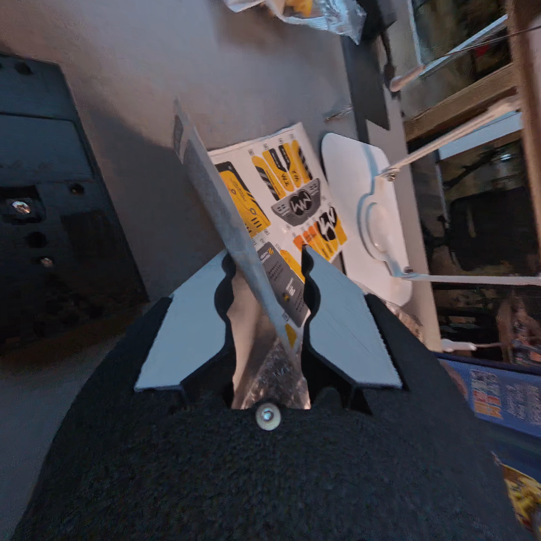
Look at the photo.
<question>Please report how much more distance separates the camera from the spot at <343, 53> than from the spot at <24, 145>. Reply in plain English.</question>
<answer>The additional distance from the camera to the spot at <343, 53>, beyond the spot at <24, 145>, is 211 millimetres.</answer>
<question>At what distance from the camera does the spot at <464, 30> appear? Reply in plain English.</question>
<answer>The spot at <464, 30> has a depth from the camera of 4553 millimetres.</answer>
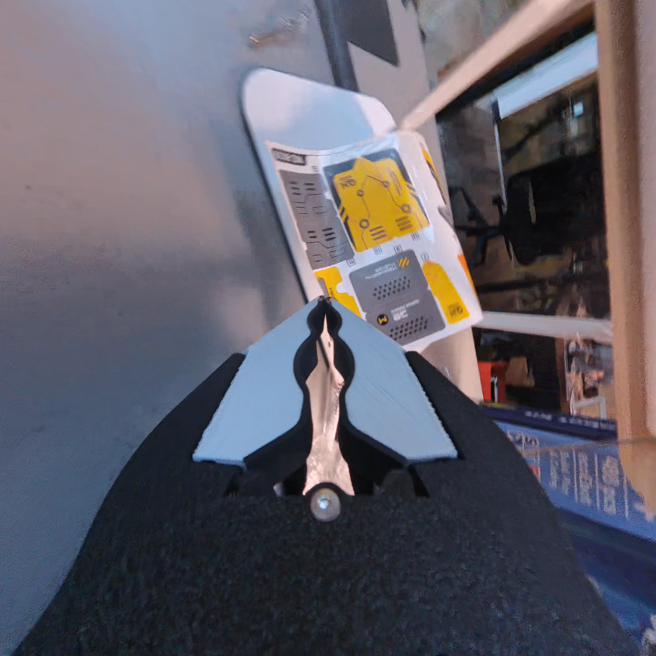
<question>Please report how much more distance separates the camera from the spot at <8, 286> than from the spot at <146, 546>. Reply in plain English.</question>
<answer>The additional distance from the camera to the spot at <8, 286>, beyond the spot at <146, 546>, is 47 millimetres.</answer>
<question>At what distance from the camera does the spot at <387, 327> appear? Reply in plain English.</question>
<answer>The spot at <387, 327> has a depth from the camera of 180 millimetres.</answer>
